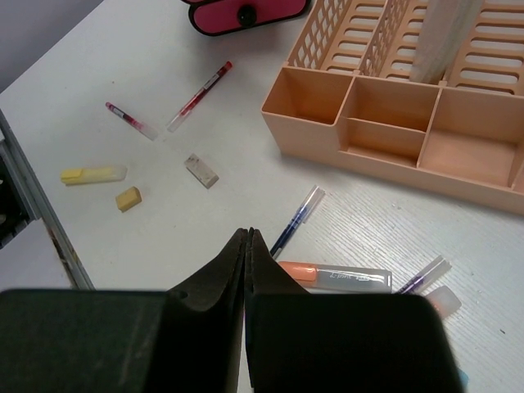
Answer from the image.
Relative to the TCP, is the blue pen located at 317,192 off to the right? yes
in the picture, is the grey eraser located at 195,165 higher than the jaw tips yes
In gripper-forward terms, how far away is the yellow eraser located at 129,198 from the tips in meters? 0.204 m
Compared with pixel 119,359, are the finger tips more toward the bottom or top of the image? top
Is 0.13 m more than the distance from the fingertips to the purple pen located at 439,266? no
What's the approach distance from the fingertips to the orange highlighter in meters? 0.065 m
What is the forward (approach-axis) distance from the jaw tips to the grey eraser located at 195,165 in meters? 0.231 m
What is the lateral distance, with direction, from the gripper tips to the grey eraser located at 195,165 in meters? left: 0.086 m
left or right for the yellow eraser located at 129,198 left
